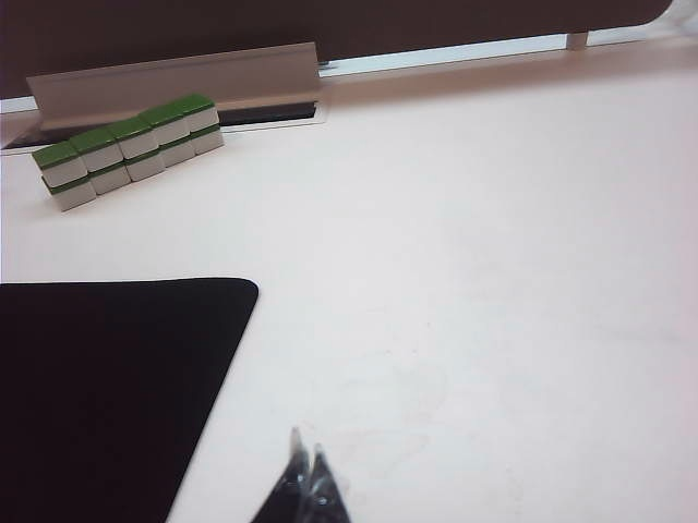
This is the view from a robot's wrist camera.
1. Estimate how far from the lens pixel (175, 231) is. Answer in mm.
387mm.
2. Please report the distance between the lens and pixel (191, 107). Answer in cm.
It's 48.3cm away.
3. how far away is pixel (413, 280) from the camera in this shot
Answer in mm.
Its depth is about 306mm.
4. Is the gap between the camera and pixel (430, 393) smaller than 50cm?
yes
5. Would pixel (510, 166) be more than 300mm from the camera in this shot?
yes
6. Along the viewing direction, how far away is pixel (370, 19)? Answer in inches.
It's 23.4in away.
